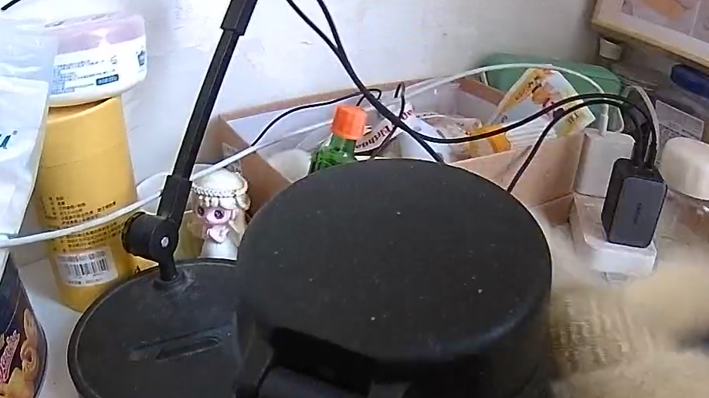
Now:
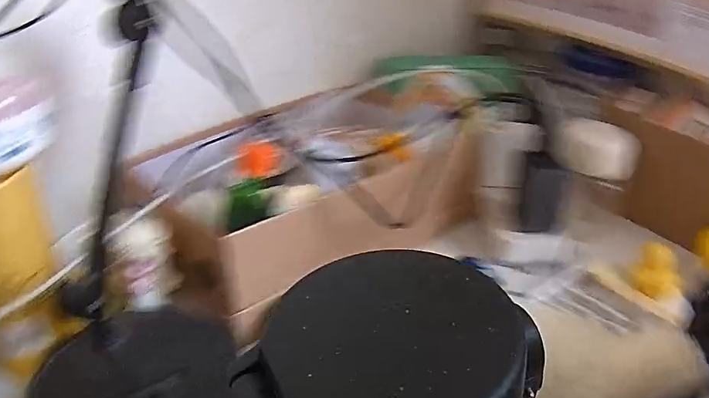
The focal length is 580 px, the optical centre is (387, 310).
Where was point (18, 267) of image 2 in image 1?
[93, 196]
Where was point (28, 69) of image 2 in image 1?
[133, 7]
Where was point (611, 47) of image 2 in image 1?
out of view
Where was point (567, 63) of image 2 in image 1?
[675, 82]
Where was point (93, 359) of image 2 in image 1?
[153, 298]
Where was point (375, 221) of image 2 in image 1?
hidden
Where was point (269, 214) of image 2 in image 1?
hidden
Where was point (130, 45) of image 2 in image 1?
out of view
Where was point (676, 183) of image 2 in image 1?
out of view
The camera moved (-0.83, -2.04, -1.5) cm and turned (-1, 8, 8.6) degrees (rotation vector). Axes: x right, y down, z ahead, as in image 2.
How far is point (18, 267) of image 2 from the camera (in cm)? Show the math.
Match in image 1: (93, 196)
Lens distortion: too large to triangulate
Depth by eye: about 33.7 cm
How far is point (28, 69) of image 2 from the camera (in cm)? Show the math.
Match in image 1: (133, 7)
Lens distortion: too large to triangulate
Depth by eye: about 35.9 cm
